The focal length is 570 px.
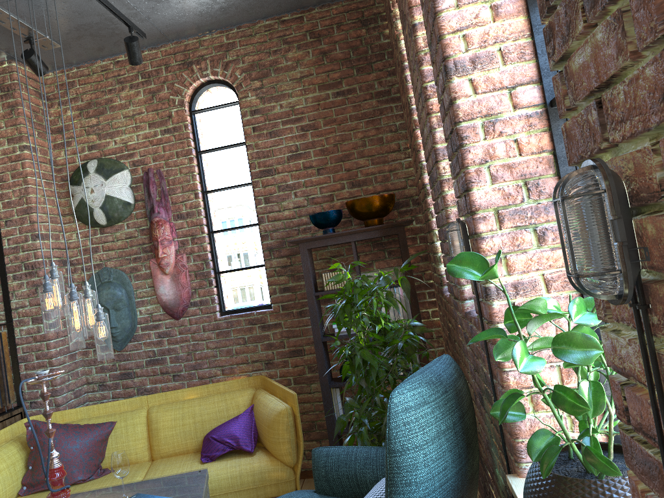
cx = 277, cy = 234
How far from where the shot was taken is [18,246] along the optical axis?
4.12 m

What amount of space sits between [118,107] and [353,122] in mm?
1801

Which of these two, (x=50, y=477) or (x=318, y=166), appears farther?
(x=318, y=166)

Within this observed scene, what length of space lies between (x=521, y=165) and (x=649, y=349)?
1.14 m

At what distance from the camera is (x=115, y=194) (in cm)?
424

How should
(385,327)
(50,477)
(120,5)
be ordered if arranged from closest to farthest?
(50,477)
(385,327)
(120,5)

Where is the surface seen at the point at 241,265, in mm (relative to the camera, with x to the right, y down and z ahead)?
(-272, 235, 4301)

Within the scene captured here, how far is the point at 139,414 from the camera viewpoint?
3.92m

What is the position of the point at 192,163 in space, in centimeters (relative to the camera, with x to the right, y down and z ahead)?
(-64, -53, 427)

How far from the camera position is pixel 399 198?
3.97m

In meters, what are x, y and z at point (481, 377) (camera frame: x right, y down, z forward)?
(0.74, 0.52, 2.07)

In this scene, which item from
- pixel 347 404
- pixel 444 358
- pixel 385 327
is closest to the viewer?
pixel 444 358

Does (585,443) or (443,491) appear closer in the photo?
(585,443)

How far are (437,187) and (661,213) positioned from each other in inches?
78.1

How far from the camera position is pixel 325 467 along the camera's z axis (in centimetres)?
251

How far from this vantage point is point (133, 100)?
4.37 m

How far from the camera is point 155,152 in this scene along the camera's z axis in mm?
4319

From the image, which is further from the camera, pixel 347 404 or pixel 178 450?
pixel 178 450

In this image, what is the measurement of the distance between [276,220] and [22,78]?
2.16 m

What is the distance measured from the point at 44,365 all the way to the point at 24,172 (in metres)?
1.39

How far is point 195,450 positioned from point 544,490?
3.09 metres

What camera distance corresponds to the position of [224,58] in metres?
4.23

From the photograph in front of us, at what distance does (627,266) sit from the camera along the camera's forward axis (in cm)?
56
